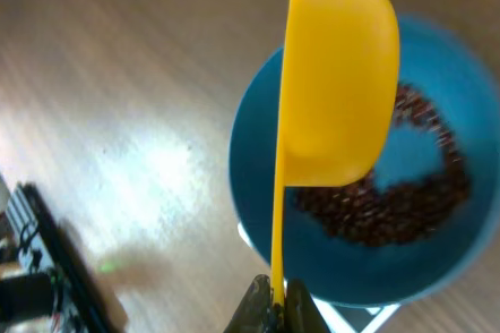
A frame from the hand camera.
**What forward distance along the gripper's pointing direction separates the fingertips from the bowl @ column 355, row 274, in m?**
0.111 m

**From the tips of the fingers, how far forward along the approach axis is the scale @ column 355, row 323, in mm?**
138 mm

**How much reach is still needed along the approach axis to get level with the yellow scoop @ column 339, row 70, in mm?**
39 mm

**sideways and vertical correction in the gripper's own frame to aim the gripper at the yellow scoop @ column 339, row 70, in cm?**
Right: 1.7 cm; up: 5.0 cm

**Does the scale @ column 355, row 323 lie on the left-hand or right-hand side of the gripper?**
Right

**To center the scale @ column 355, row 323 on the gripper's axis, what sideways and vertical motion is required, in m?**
Right: 0.057 m; down: 0.166 m

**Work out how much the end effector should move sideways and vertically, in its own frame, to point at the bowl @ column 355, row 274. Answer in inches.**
Right: 1.8 in; down: 3.7 in

